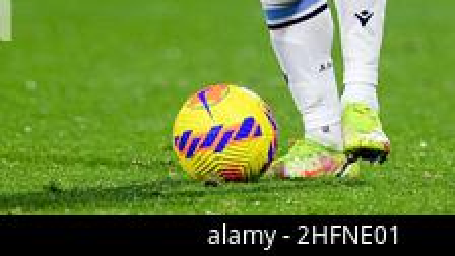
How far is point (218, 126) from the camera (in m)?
11.875
